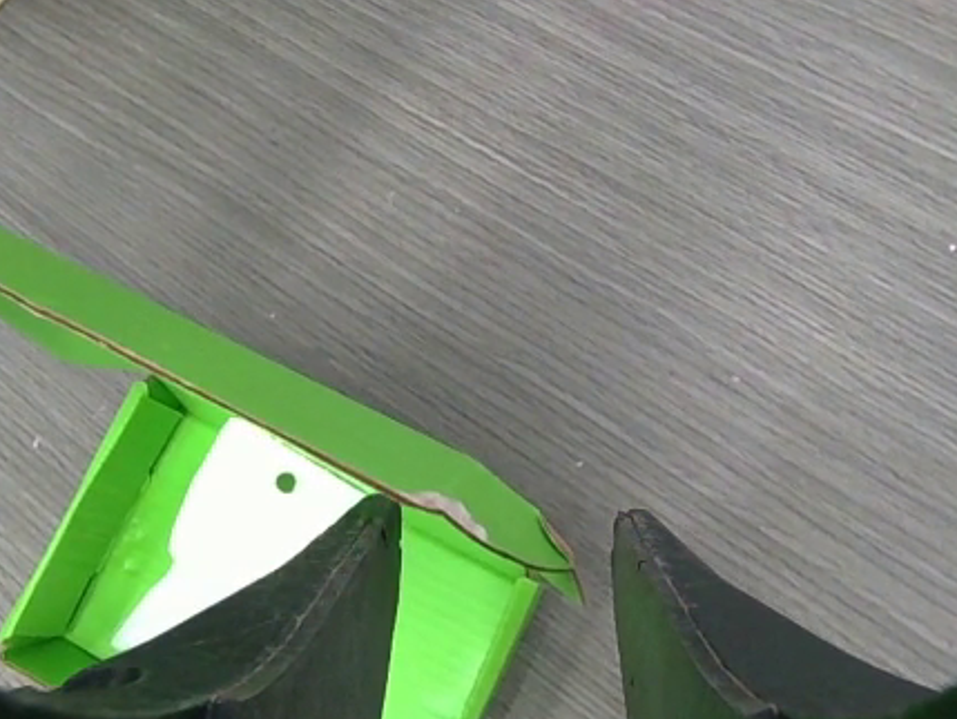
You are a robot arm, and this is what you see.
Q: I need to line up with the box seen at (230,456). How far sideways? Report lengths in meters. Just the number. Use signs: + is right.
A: -0.083
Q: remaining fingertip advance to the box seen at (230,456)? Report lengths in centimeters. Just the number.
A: 7.4
